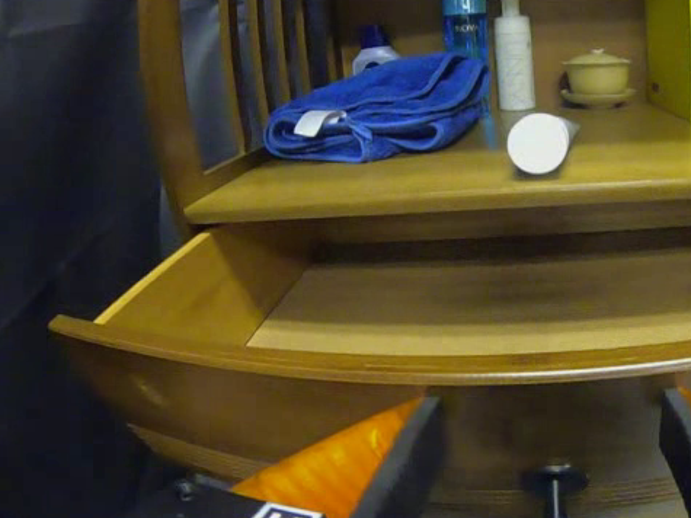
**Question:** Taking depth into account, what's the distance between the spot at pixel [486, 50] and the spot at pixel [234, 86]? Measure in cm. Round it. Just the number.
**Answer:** 30

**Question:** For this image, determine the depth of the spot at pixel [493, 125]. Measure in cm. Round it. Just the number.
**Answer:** 44

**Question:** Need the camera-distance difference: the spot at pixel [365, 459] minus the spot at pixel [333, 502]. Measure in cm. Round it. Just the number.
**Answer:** 2

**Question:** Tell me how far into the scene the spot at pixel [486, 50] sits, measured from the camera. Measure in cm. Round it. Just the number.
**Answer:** 50

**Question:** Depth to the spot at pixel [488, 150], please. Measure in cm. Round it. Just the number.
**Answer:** 35

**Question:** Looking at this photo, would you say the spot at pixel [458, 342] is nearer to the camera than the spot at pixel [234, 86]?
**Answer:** yes

